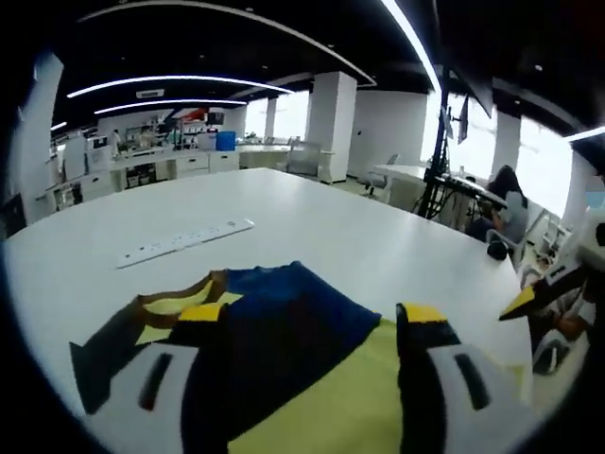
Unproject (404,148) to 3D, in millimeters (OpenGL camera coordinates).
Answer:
(2266, 1814, -4251)

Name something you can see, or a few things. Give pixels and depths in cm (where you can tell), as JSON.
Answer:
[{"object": "table", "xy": [359, 236], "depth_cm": 41.5}, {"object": "white power strip", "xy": [184, 241], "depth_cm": 31.8}, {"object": "person", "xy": [506, 213]}]

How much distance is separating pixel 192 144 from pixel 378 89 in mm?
5290

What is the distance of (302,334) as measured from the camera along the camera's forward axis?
180mm

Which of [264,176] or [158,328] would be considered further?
[264,176]

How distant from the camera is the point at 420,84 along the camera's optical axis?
11.200ft

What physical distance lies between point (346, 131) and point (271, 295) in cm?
468.7

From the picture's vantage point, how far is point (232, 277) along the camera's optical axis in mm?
246

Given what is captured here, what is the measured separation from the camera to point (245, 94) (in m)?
5.592

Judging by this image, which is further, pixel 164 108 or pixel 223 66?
pixel 164 108

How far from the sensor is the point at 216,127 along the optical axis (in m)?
4.541

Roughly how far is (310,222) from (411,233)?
0.255 metres

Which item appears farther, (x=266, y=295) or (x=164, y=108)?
(x=164, y=108)

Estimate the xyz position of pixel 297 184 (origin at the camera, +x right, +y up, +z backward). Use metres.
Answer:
(-0.053, 0.147, -0.769)

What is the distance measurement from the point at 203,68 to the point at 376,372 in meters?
5.514

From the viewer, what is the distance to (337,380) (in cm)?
13.6

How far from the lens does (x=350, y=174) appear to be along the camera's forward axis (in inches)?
206.46

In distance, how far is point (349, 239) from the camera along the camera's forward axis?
396mm
